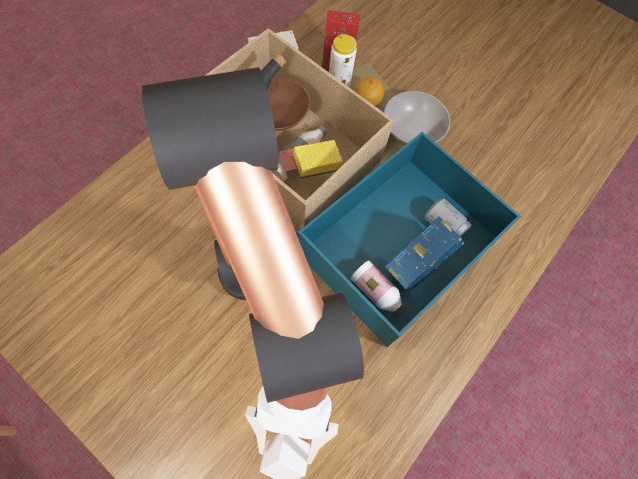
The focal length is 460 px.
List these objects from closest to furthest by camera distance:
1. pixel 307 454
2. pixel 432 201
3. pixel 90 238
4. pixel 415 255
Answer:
pixel 307 454 < pixel 415 255 < pixel 90 238 < pixel 432 201

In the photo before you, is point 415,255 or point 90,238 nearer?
point 415,255

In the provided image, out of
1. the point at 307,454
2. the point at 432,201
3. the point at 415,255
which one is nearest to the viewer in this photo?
the point at 307,454

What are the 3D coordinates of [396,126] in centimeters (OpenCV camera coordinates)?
(20.8, -30.7, 124.7)

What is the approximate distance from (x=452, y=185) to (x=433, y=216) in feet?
0.36

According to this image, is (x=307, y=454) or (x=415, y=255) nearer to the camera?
(x=307, y=454)

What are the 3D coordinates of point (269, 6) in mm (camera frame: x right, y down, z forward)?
(-243, -1145, 2250)

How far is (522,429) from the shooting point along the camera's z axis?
1.56 meters

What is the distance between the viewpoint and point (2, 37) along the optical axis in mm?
2066

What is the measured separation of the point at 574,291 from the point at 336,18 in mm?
1342

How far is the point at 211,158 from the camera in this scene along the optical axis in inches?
16.22

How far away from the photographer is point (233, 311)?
1.02 m

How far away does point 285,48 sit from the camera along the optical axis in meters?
1.13

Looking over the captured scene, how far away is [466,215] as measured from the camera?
1.16 metres

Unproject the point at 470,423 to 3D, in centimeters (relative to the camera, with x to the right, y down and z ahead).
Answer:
(50.8, 61.9, 155.3)

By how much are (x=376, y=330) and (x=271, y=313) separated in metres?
0.57

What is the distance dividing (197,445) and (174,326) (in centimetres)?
24.9

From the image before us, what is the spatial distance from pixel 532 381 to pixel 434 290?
2.700ft

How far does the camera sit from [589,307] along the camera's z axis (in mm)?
1746

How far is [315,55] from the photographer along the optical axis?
1.33 m

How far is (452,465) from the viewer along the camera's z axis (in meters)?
1.50

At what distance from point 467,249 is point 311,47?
738 millimetres
